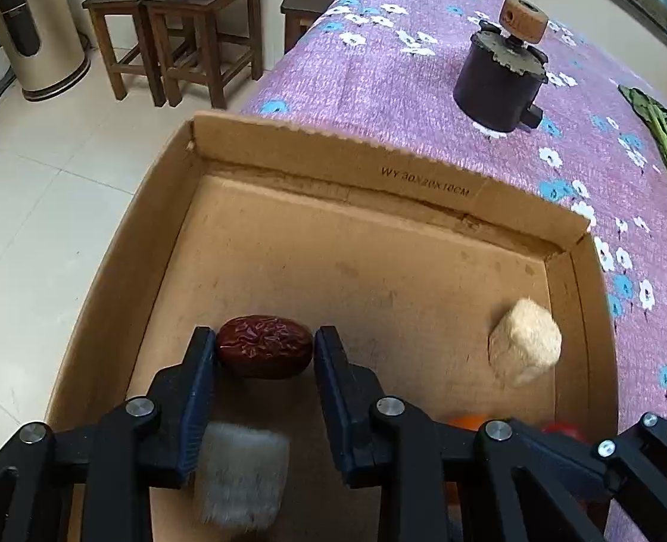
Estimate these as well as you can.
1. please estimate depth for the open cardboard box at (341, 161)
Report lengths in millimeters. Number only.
144
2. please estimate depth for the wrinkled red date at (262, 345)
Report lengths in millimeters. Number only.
111
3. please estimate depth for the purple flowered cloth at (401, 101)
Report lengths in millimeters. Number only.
218
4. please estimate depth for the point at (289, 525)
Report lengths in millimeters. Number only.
105
